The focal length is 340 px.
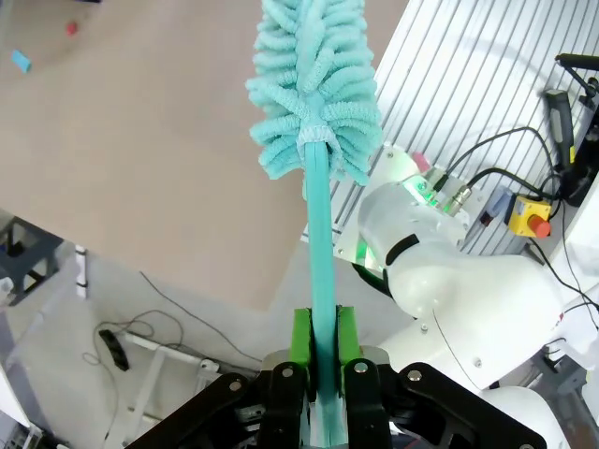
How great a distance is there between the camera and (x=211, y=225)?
48.9cm

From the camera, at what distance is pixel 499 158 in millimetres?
576

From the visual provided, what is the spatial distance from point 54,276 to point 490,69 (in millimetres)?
2184

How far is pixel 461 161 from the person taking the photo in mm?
580

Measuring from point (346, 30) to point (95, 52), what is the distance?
0.415 metres

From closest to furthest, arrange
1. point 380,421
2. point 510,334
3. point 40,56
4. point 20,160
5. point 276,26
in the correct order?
point 380,421, point 276,26, point 510,334, point 40,56, point 20,160

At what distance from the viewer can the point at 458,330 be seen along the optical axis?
11.49 inches

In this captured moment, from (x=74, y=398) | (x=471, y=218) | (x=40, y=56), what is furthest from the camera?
(x=74, y=398)

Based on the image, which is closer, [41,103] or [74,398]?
[41,103]

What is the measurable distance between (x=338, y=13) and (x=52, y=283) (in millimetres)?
2178

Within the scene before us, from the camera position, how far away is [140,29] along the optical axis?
1.167ft

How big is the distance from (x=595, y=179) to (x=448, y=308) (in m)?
0.507

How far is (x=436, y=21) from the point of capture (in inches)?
18.60

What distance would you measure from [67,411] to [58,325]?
1.377 m

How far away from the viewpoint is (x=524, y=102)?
0.525 m

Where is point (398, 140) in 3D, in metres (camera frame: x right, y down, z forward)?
(0.164, -0.158, 0.569)

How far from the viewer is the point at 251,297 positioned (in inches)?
21.70

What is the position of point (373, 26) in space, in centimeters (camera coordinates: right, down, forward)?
(8.6, -25.3, 36.4)

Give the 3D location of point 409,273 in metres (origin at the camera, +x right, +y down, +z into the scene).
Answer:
(0.130, 0.053, 0.409)

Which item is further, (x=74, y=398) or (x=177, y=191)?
(x=74, y=398)

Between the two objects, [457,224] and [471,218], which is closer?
[457,224]

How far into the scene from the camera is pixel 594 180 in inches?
20.04

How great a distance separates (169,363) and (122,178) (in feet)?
5.674
